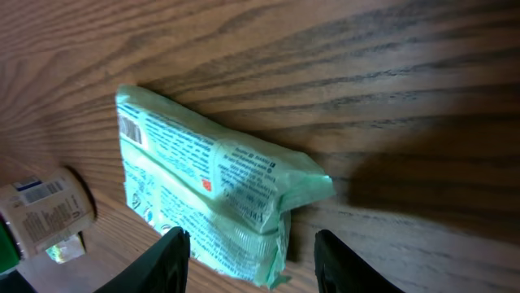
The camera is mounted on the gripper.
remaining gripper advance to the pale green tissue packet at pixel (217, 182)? 0.6 in.
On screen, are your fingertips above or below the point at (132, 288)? Above.
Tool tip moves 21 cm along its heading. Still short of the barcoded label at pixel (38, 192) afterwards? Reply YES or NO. NO.
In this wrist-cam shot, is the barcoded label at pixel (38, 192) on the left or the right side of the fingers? Left.
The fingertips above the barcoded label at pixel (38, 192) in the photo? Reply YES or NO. NO.
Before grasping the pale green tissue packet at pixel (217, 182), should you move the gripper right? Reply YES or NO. NO.
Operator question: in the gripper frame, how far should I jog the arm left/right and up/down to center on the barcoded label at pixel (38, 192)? 7.4 in left; 2.2 in down.
